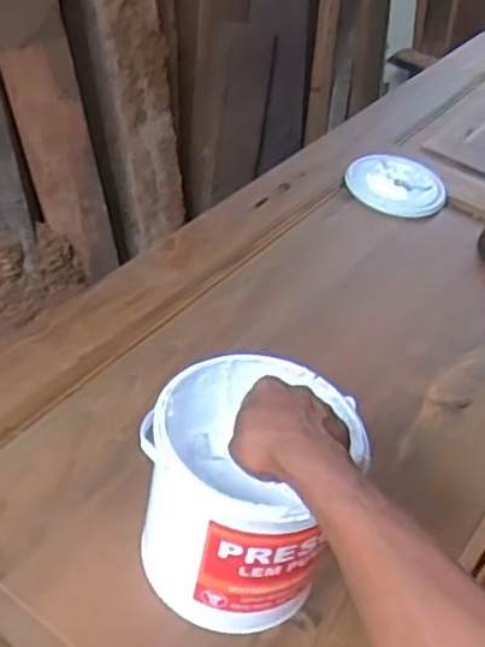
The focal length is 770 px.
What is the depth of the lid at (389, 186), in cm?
136.1
